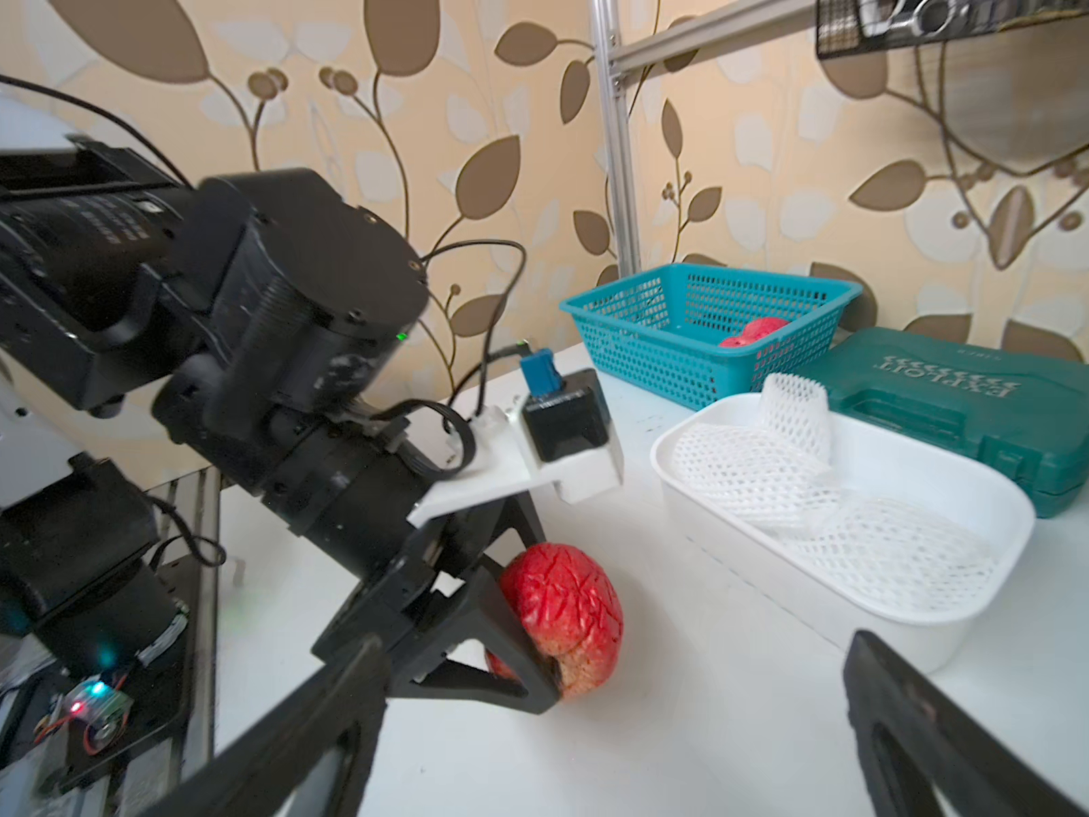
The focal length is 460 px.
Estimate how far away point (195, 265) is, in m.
0.162
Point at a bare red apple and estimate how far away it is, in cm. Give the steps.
Position in the image: (559, 591)
Endpoints: (530, 636), (612, 588)
Apparent span = √((612 − 530)² + (636 − 588)²) = 95 px
Real span ≈ 4.5 cm
Depth = focal length × real span ÷ apparent span = 460 × 4.5 ÷ 95 = 21.8 cm
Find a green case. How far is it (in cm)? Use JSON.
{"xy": [1021, 412], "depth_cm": 38.6}
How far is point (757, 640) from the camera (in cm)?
30.8
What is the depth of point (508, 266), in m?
0.805
